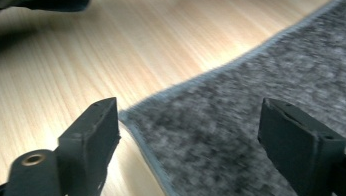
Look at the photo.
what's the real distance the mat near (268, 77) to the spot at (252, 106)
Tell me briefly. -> Straight line: 0.024 m.
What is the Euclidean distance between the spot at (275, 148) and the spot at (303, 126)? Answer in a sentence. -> I'd say 0.017 m.
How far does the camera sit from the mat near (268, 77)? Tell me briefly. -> About 0.138 m from the camera.
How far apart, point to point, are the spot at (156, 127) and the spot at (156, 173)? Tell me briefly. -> 0.025 m or so.
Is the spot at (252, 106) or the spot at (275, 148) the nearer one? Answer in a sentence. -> The spot at (275, 148) is the nearer one.
